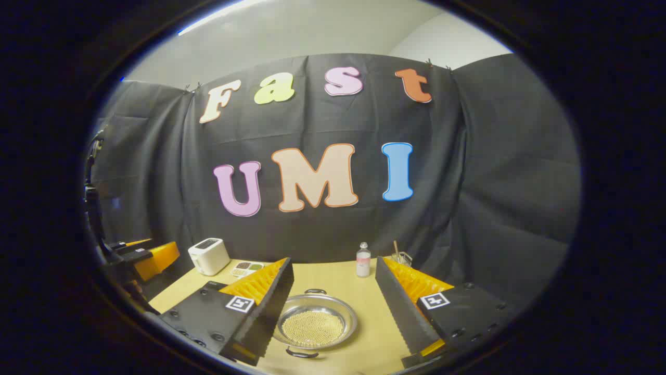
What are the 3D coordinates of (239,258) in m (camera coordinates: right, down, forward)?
(-0.524, 0.425, 0.762)

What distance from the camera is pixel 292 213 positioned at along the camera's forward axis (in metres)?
0.73

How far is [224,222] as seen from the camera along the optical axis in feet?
2.40

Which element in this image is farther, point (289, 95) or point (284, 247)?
point (284, 247)

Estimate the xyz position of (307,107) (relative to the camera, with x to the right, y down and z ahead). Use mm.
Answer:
(-115, -427, 654)

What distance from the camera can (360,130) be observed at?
2.208 feet

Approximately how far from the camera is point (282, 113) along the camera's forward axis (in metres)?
0.66

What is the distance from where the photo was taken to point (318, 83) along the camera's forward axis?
635 mm

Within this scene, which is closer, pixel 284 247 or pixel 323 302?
pixel 323 302

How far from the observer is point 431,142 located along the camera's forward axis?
26.97 inches

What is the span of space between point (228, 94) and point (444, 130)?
3.839 feet

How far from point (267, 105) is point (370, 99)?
48.8cm

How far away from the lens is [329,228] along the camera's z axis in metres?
0.75

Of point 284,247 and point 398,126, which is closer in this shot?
point 398,126

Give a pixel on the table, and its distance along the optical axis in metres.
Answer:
(363, 313), 0.407 metres

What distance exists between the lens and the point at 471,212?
618 mm

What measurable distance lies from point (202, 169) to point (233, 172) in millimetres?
224

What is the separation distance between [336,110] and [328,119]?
0.203ft
